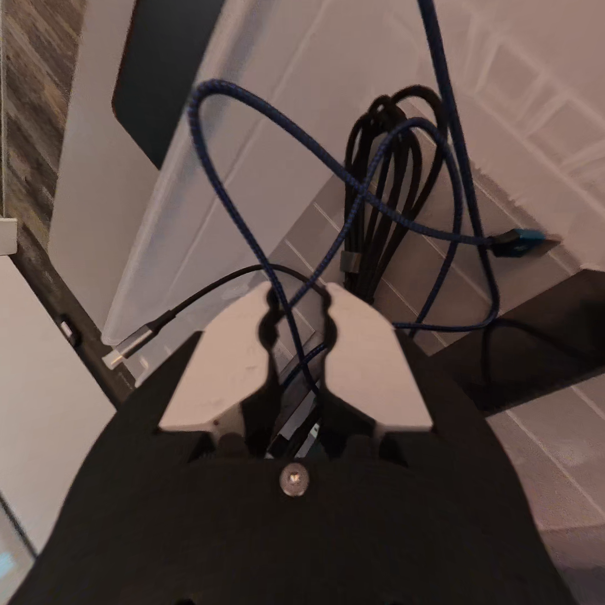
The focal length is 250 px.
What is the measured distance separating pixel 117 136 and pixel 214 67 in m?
0.25

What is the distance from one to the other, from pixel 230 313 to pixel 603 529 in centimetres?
24.6

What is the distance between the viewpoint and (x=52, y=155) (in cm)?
164.7

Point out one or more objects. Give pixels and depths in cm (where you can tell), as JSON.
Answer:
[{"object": "black block", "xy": [523, 344], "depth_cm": 10.5}, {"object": "dark flat hub", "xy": [295, 392], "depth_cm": 14.6}, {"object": "grey usb-c plug", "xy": [131, 344], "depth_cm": 15.3}, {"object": "bundled black cable", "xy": [376, 213]}, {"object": "clear plastic bin", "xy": [183, 228]}]

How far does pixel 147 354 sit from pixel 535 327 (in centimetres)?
37.2

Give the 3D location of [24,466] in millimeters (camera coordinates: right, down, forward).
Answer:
(-1840, 1084, 1678)

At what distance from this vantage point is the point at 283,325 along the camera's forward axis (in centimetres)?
21.6

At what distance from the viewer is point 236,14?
0.07m

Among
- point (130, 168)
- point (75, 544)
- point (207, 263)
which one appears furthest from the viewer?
point (130, 168)

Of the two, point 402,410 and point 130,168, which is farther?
point 130,168

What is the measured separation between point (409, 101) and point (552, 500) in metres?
0.25

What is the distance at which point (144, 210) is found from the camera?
0.858 ft

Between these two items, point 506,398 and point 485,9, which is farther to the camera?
point 506,398

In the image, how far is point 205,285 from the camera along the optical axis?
0.593ft

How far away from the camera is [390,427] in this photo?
2.47 inches

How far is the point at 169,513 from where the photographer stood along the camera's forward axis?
0.150 ft

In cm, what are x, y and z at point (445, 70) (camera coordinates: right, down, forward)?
(4.3, -7.1, 7.7)

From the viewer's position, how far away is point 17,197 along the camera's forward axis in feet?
6.77
